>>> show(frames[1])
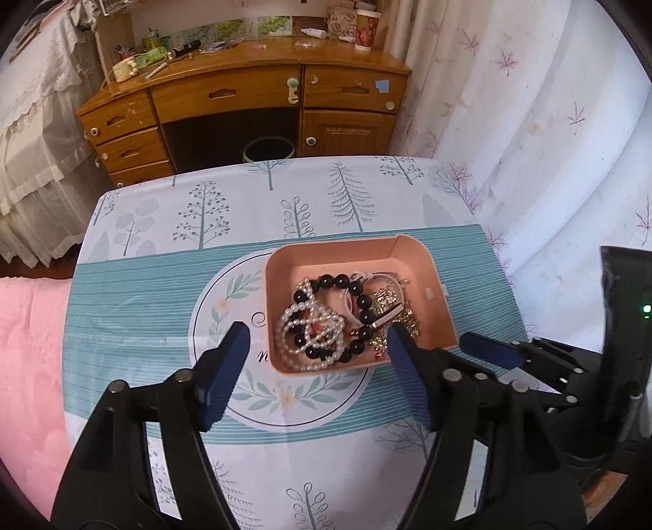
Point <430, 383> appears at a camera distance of 71 mm.
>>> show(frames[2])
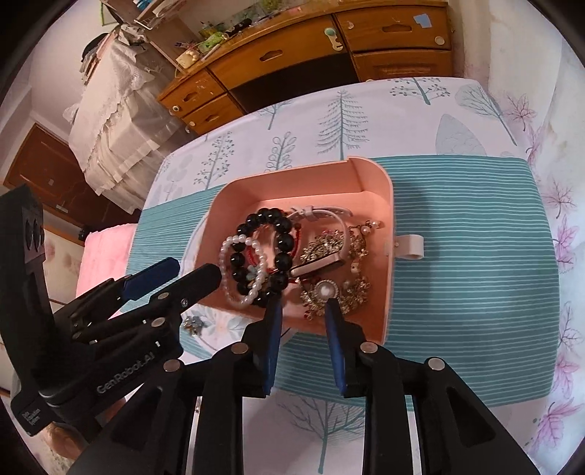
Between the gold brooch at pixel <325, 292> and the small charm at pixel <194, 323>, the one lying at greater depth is the small charm.
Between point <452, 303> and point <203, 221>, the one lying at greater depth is point <203, 221>.
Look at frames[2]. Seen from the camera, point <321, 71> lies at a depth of 585 mm.
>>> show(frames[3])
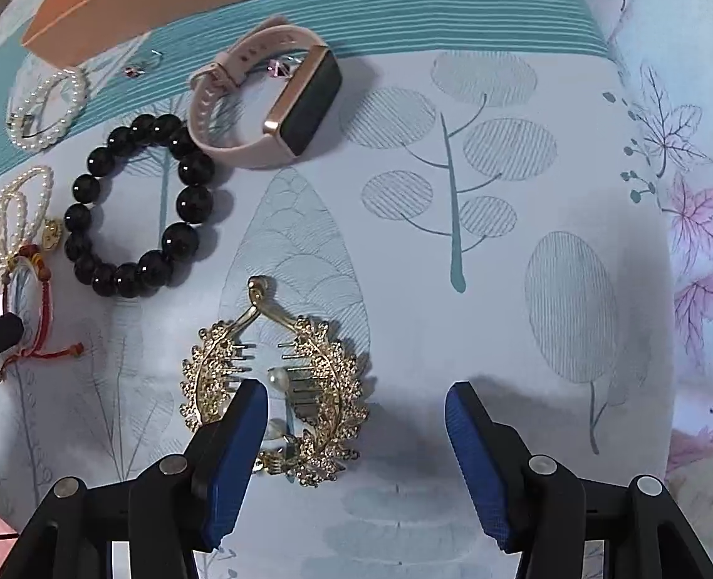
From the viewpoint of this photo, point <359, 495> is 128 mm away.
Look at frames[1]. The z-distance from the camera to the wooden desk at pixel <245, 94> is 635 mm.
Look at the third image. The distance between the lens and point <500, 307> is 126 mm.
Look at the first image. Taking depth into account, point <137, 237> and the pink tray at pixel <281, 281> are 233 mm apart.
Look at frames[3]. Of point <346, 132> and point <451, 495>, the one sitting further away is point <346, 132>.
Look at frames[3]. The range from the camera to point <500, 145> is 131 mm.
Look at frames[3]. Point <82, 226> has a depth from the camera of 155 mm.
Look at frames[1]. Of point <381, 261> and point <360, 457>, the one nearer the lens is point <360, 457>.
